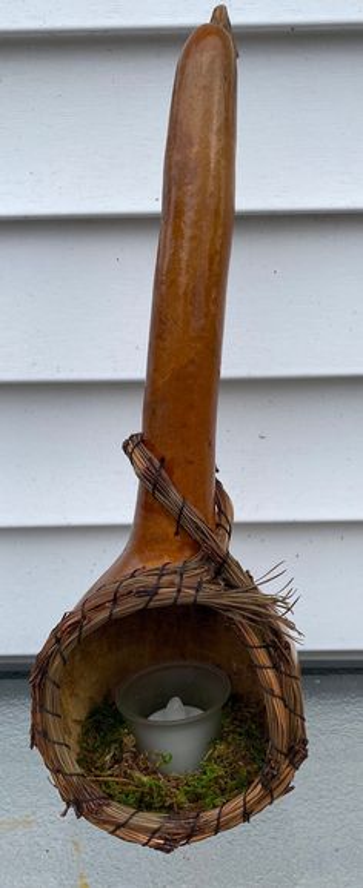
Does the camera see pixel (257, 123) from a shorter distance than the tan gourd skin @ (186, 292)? No
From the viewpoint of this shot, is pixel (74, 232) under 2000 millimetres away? Yes
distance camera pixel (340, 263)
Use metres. Approximately 1.086 metres
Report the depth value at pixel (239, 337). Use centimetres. Approximately 110.0 centimetres
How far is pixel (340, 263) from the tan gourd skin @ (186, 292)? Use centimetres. Approximately 26.7 centimetres
